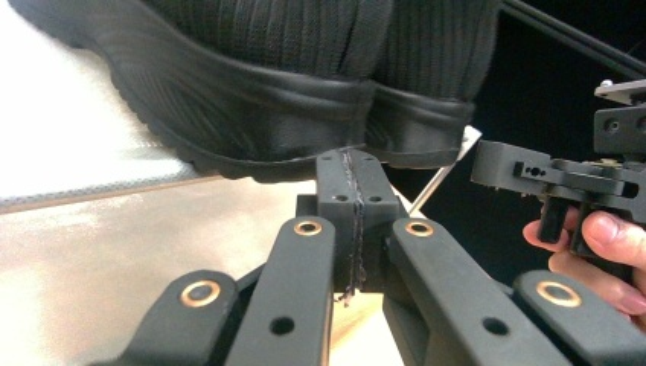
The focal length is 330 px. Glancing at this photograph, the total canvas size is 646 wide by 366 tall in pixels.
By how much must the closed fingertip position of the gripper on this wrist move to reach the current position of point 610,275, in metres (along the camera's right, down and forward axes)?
(0.168, 0.055, 0.091)

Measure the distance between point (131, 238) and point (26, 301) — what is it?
0.085 metres

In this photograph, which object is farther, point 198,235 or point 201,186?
point 201,186

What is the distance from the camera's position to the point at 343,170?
0.108 metres

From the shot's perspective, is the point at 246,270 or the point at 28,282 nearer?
the point at 28,282

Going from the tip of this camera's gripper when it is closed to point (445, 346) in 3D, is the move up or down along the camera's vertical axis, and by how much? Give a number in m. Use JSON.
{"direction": "down", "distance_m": 0.025}

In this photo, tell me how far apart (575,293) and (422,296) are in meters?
0.025

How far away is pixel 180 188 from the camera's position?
0.378m

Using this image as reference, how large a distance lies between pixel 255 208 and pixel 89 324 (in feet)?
0.663

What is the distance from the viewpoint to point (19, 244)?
0.261m

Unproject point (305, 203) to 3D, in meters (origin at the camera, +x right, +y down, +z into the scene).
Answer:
(-0.005, 0.006, 0.098)

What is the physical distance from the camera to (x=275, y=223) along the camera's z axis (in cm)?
40.2

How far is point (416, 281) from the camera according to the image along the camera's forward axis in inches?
2.52

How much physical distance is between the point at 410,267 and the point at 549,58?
137.0 cm

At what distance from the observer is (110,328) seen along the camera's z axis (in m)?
0.244

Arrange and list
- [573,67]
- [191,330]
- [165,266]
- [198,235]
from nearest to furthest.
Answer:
1. [191,330]
2. [165,266]
3. [198,235]
4. [573,67]

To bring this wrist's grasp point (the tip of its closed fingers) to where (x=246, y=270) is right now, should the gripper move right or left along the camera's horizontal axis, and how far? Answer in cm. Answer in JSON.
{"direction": "left", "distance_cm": 8.8}

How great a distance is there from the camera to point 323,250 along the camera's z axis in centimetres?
6.8

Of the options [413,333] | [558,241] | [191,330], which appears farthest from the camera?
[558,241]

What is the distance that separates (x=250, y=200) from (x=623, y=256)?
0.348 metres

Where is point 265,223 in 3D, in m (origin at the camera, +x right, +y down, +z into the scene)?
(-0.068, 0.048, 0.396)

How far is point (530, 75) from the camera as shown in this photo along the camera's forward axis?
1.158 metres

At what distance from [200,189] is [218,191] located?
0.022 metres

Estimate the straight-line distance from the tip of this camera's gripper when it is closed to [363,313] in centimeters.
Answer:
28.5

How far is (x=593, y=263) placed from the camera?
0.212 meters

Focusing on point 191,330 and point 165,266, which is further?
point 165,266

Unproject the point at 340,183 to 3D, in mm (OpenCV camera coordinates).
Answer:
(5, 0, 97)
